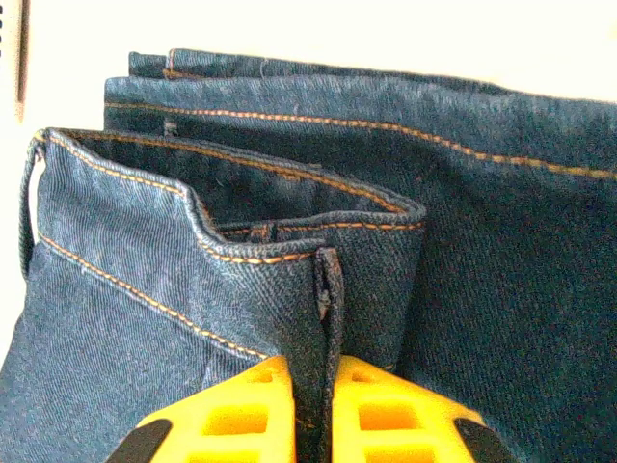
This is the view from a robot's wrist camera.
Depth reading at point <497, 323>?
4.1 inches.

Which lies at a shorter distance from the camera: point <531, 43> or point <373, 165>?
Point <531, 43>.

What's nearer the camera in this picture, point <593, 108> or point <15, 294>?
Point <593, 108>.

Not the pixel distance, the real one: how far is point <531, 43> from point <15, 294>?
15.9 inches.

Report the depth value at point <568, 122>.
3.6 inches.

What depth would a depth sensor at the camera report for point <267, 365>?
3.4 inches.

